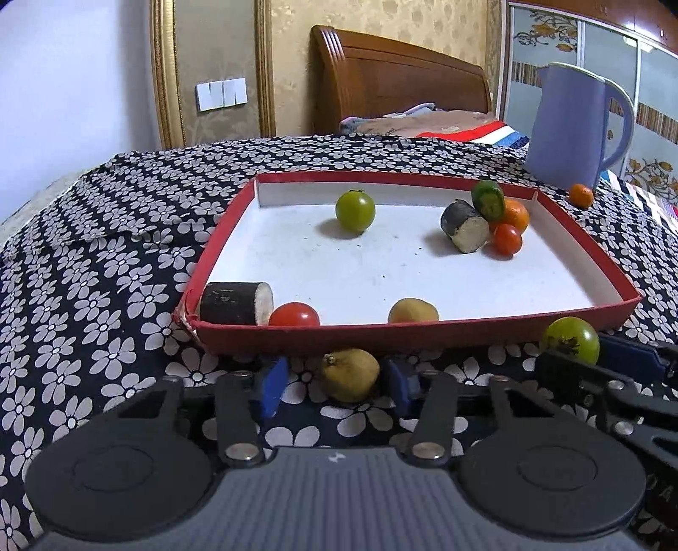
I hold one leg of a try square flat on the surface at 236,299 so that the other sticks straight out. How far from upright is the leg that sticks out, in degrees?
22
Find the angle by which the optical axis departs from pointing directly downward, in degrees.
53
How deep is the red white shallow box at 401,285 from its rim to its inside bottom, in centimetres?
3
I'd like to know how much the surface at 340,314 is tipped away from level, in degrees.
1
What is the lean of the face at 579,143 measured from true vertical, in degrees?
8
